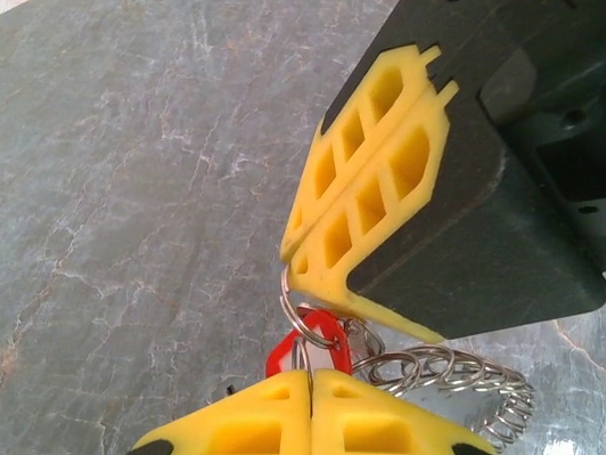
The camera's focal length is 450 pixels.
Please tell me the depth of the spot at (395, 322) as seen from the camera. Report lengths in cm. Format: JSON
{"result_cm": 9.2}
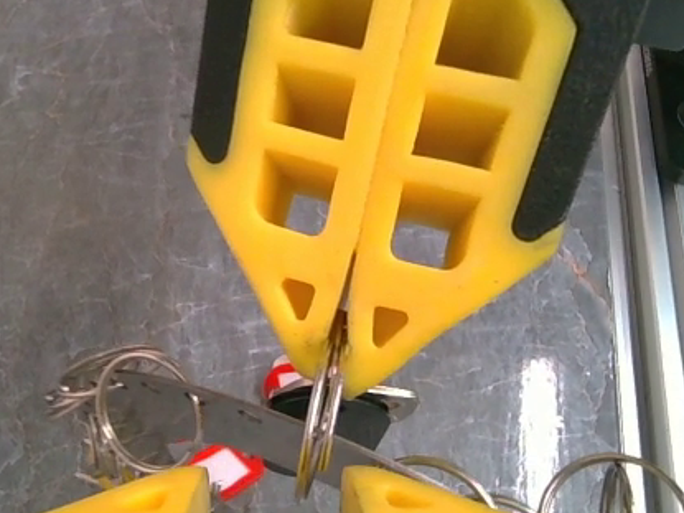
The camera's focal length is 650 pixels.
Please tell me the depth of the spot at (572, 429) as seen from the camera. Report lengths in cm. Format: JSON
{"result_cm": 29.0}
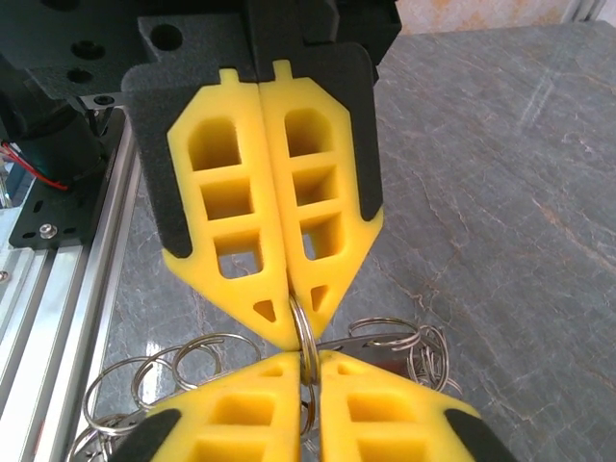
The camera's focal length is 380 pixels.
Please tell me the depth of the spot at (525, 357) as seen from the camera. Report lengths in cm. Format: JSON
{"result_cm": 27.0}
